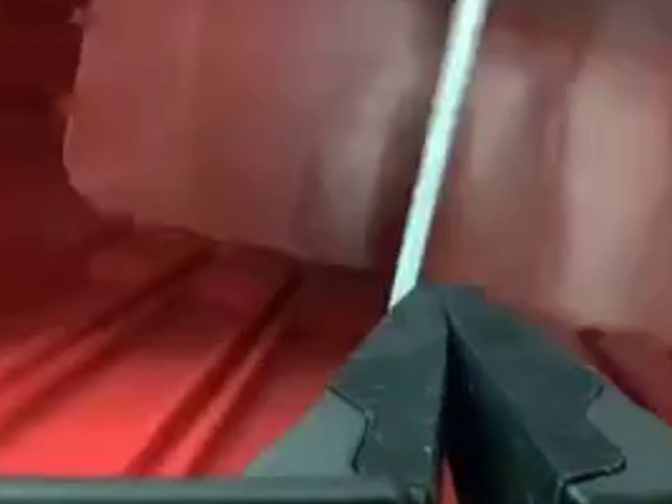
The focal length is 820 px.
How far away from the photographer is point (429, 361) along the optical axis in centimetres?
8.1

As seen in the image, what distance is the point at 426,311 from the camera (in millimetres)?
94

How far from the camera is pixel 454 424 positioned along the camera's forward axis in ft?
0.29

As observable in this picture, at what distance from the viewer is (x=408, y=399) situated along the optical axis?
7.3cm

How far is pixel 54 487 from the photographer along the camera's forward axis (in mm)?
38

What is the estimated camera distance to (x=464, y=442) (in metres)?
0.09

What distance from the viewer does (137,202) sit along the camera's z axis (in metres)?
0.28
